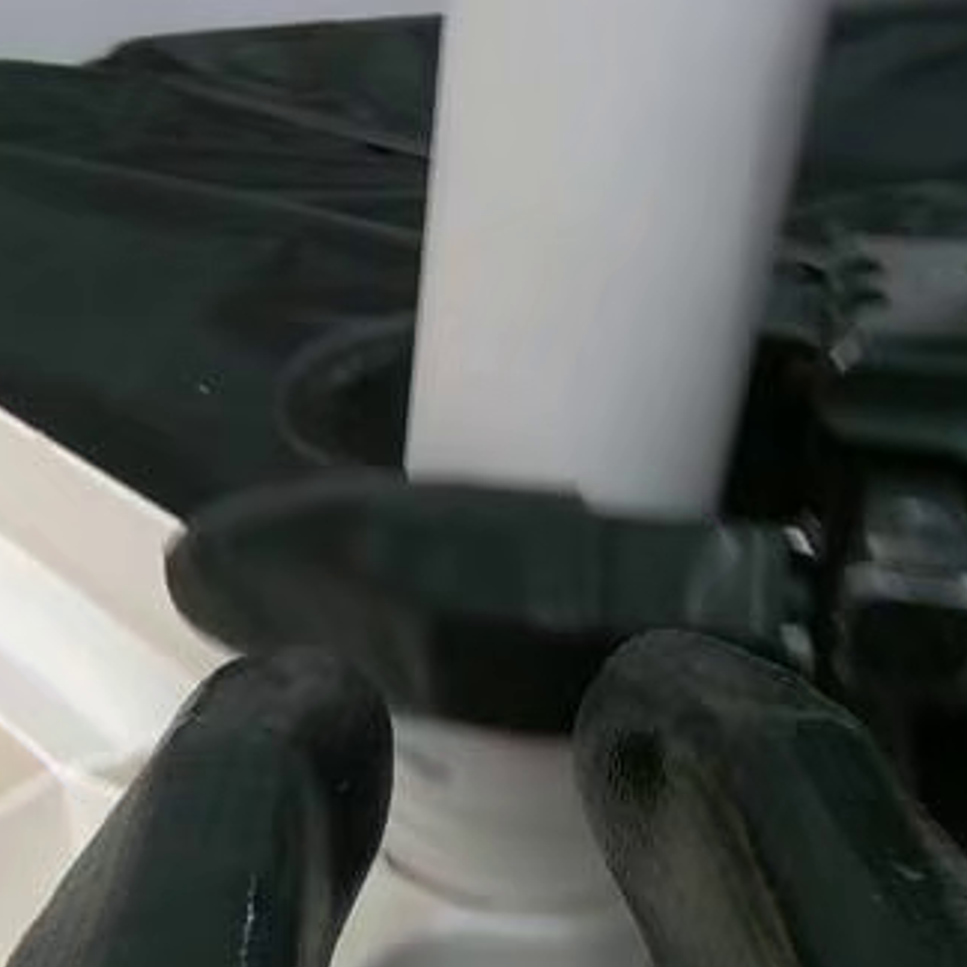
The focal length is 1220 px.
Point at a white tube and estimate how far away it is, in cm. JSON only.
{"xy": [637, 34], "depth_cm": 11.2}
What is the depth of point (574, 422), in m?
0.129
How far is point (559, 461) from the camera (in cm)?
13.1
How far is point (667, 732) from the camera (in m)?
0.082
